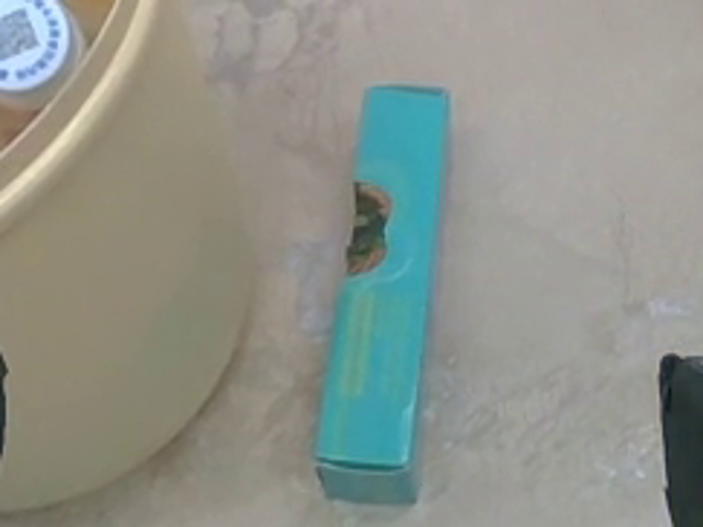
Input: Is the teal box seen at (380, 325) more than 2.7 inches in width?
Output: No
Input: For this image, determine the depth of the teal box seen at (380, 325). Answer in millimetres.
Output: Roughly 478 millimetres
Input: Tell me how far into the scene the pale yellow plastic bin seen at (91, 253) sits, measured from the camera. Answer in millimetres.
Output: Roughly 350 millimetres
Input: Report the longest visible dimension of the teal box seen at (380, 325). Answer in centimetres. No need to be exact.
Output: Roughly 19 centimetres
